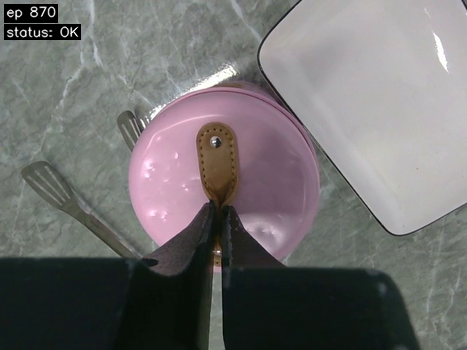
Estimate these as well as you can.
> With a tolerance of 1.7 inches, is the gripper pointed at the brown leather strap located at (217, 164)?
Yes
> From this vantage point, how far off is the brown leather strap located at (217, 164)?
Around 6 inches
